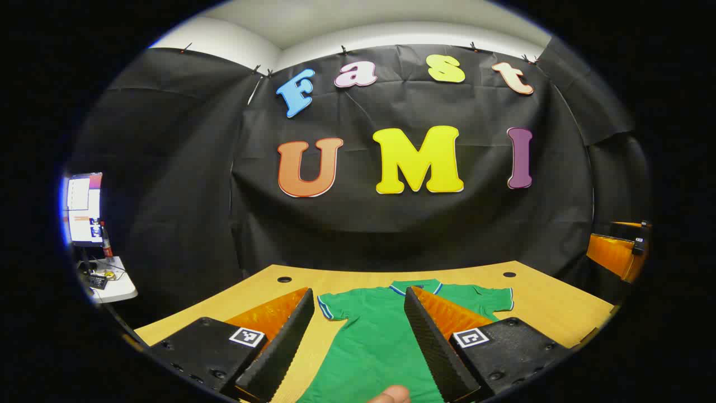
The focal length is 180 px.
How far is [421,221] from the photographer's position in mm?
614

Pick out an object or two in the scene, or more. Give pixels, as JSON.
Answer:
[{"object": "wooden table", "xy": [549, 302]}]

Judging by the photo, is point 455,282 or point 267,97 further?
point 267,97

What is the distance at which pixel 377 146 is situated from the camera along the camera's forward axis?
0.647 meters

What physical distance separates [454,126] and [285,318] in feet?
2.454

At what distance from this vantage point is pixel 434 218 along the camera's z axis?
60.3 cm

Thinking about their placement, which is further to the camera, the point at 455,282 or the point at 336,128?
the point at 336,128

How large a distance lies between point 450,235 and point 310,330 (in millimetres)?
580

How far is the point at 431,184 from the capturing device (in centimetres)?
60.1

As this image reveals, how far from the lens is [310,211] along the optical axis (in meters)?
0.692

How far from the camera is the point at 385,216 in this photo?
2.117 feet

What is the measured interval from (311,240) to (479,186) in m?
0.703

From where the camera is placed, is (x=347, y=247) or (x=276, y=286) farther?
(x=347, y=247)

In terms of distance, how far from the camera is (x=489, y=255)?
0.575 meters

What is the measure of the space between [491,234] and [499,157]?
34.9 cm

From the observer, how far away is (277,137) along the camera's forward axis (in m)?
0.740

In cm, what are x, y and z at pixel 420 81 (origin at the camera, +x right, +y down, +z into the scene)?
(26.9, -58.0, 55.0)

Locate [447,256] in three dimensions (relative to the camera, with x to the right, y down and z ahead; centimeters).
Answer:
(35.8, 23.5, 61.3)
